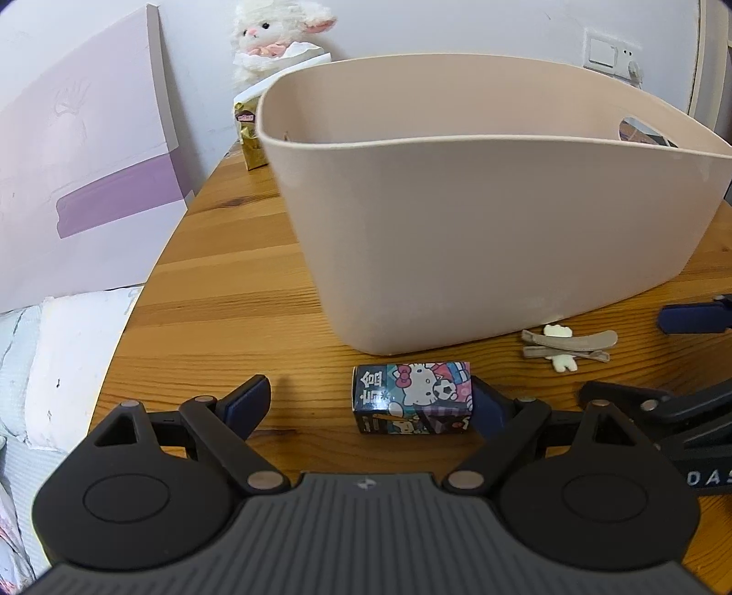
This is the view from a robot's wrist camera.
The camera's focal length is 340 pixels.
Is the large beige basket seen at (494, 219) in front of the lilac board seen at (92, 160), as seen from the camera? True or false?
true

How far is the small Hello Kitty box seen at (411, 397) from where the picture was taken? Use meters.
It's 0.129 m away.

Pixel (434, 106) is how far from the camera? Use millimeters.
That's 247 mm.

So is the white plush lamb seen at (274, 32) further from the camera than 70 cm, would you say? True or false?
false

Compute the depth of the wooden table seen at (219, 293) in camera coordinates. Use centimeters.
Somewhere near 22.4 cm.

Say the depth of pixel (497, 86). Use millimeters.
Its depth is about 241 mm.

